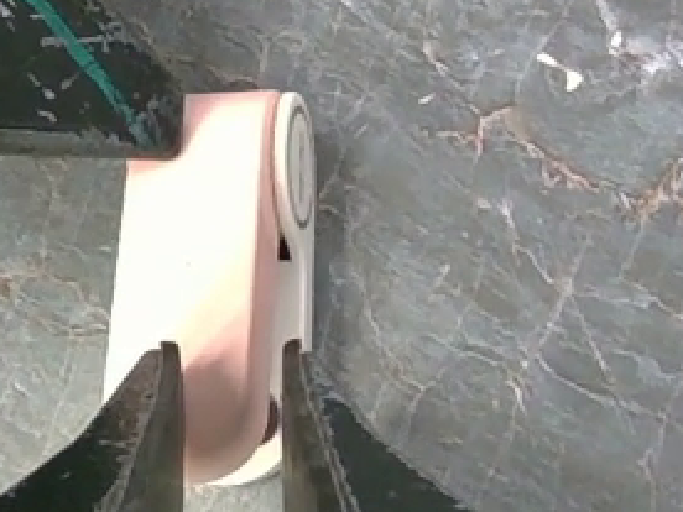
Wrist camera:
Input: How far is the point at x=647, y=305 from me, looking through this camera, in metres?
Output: 0.182
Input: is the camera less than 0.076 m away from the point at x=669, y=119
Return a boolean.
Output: false
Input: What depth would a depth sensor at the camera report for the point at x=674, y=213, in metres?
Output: 0.184
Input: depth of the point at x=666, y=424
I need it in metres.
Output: 0.177
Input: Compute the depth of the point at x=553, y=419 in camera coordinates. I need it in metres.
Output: 0.180
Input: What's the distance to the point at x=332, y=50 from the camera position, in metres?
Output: 0.200
